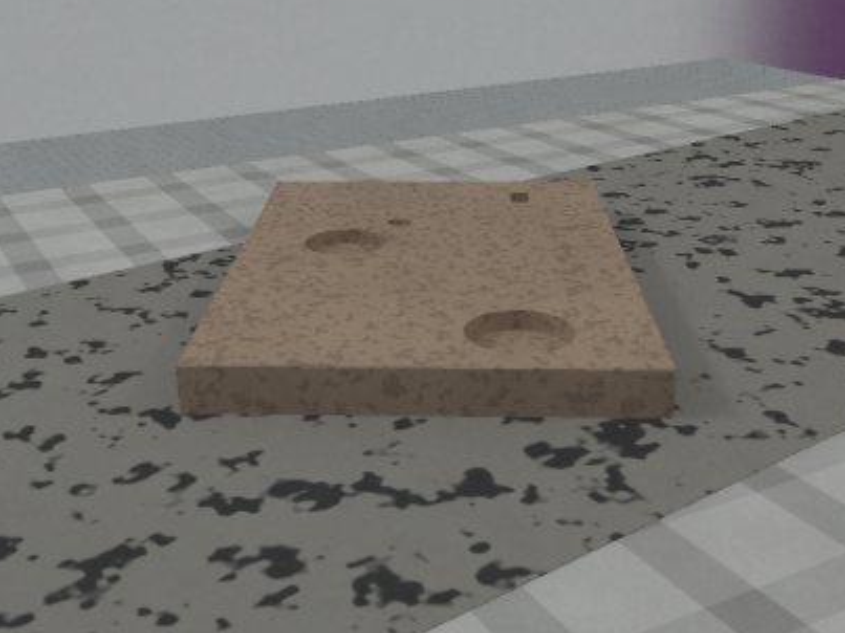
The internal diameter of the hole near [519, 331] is 3.4 cm.
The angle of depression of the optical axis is 22°.
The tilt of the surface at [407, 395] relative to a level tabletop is 90°.
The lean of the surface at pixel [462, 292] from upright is 90°.
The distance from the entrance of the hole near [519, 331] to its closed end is 0.7 cm.
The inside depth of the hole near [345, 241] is 0.6 cm.
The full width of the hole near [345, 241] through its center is 3.1 cm.
